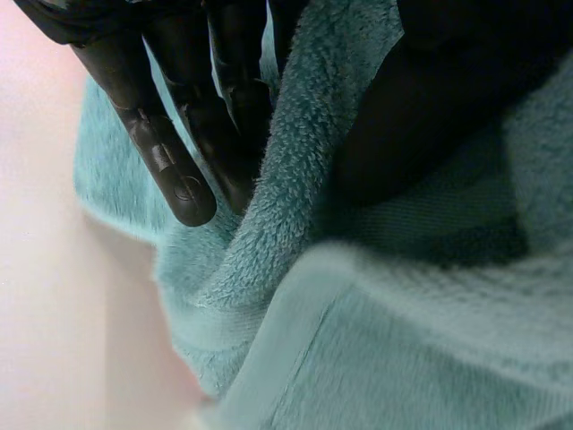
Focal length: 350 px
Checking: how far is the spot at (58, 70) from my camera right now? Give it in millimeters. 382
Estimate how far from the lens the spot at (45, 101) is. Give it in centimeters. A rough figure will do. 32
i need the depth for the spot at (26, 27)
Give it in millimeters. 417
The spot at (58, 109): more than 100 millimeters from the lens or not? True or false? true
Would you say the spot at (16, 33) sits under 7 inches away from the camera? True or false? false
